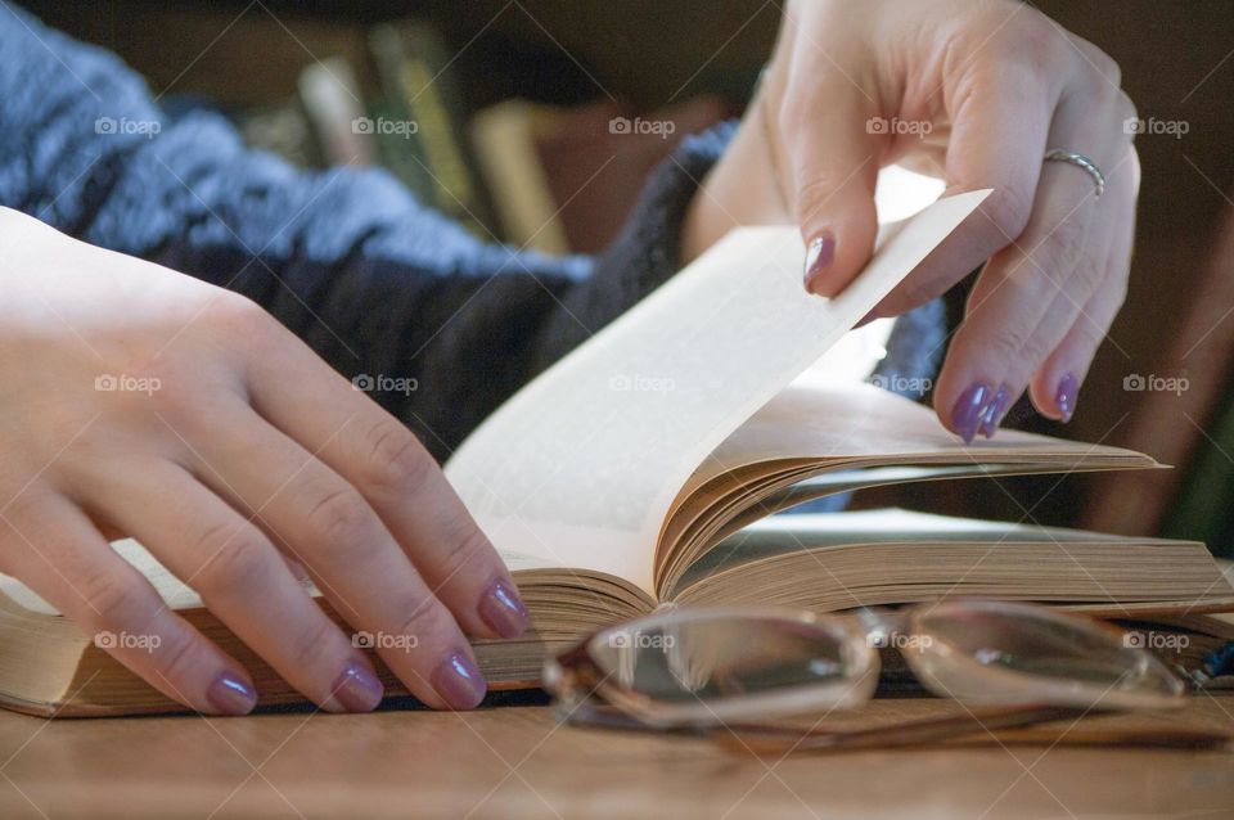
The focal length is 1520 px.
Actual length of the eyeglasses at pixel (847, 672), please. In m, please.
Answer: 0.130 m
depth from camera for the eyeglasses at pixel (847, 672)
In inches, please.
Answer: 12.1 in
